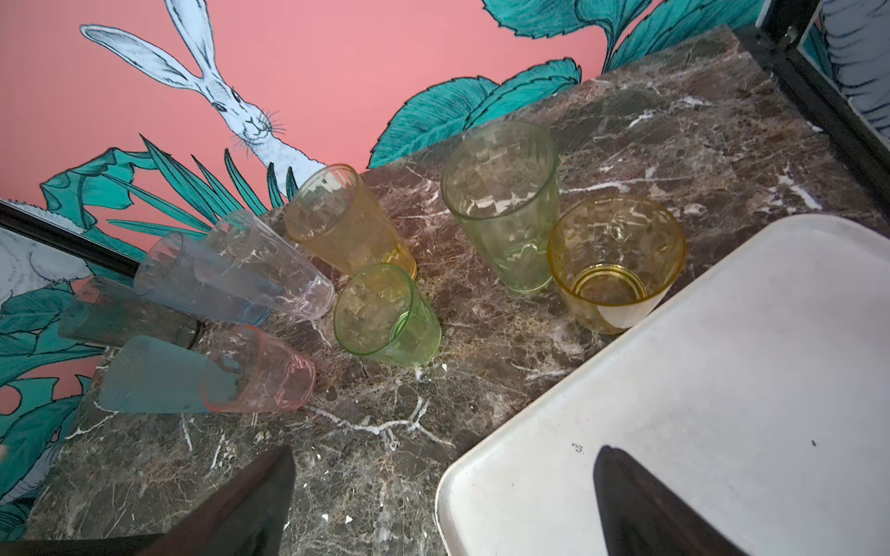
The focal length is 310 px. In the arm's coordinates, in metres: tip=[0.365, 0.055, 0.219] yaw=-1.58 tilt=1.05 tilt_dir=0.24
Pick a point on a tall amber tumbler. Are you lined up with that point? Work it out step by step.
Tall amber tumbler: pixel (346, 226)
Where the gripper would land if lowered straight down: (537, 476)
Offset right in the image: about -0.115 m
Offset up in the image: about 0.177 m
Image right, in the arm's axes = (cos(yaw), sin(yaw)) = (cos(-1.58), sin(-1.58)) = (-0.009, -1.000)
Image up, in the arm's axes = (-sin(yaw), cos(yaw)) = (1.000, -0.009)
Move = offset right * image right + offset up * image up = -0.115 * (-0.009, -1.000) + 0.177 * (1.000, -0.009) = (0.178, 0.113) m
New position = tip + move = (0.365, 0.055) + (0.178, 0.113) = (0.543, 0.168) m
Distance to move = sqrt(0.178^2 + 0.113^2) = 0.211 m
Lined up (within 0.02 m)? 0.211 >= 0.02, so no
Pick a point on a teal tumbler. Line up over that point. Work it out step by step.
Teal tumbler: pixel (154, 375)
Where the gripper would land if lowered straight down: (537, 476)
Offset right in the image: about -0.390 m
Offset up in the image: about 0.097 m
Image right, in the arm's axes = (cos(yaw), sin(yaw)) = (cos(-1.58), sin(-1.58)) = (-0.009, -1.000)
Image up, in the arm's axes = (-sin(yaw), cos(yaw)) = (1.000, -0.009)
Move = offset right * image right + offset up * image up = -0.390 * (-0.009, -1.000) + 0.097 * (1.000, -0.009) = (0.101, 0.389) m
New position = tip + move = (0.365, 0.055) + (0.101, 0.389) = (0.466, 0.444) m
Distance to move = sqrt(0.101^2 + 0.389^2) = 0.402 m
Lined up already (within 0.02 m)? 0.402 >= 0.02, so no
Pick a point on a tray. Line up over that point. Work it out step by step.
Tray: pixel (723, 384)
Where the gripper would land if lowered straight down: (537, 476)
Offset right in the image: about 0.144 m
Offset up in the image: about 0.053 m
Image right, in the arm's axes = (cos(yaw), sin(yaw)) = (cos(-1.58), sin(-1.58)) = (-0.009, -1.000)
Image up, in the arm's axes = (-sin(yaw), cos(yaw)) = (1.000, -0.009)
Move = offset right * image right + offset up * image up = 0.144 * (-0.009, -1.000) + 0.053 * (1.000, -0.009) = (0.052, -0.144) m
New position = tip + move = (0.365, 0.055) + (0.052, -0.144) = (0.417, -0.089) m
Distance to move = sqrt(0.052^2 + (-0.144)^2) = 0.153 m
Lined up already (within 0.02 m)? 0.153 >= 0.02, so no
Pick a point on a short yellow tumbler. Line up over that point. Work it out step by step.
Short yellow tumbler: pixel (611, 265)
Where the gripper would land if lowered straight down: (537, 476)
Offset right in the image: about 0.095 m
Offset up in the image: about 0.158 m
Image right, in the arm's axes = (cos(yaw), sin(yaw)) = (cos(-1.58), sin(-1.58)) = (-0.009, -1.000)
Image up, in the arm's axes = (-sin(yaw), cos(yaw)) = (1.000, -0.009)
Move = offset right * image right + offset up * image up = 0.095 * (-0.009, -1.000) + 0.158 * (1.000, -0.009) = (0.157, -0.096) m
New position = tip + move = (0.365, 0.055) + (0.157, -0.096) = (0.522, -0.041) m
Distance to move = sqrt(0.157^2 + (-0.096)^2) = 0.184 m
Lined up already (within 0.02 m)? 0.184 >= 0.02, so no
